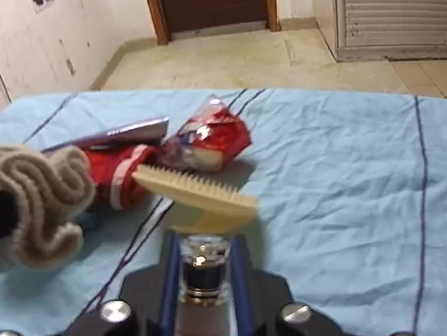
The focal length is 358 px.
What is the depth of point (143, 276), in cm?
9.6
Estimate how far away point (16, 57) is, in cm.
140.2
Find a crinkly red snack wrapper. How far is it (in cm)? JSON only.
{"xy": [218, 139], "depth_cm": 24.2}
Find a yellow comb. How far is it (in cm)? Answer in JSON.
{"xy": [197, 191], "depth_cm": 19.8}
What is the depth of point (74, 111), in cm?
37.4
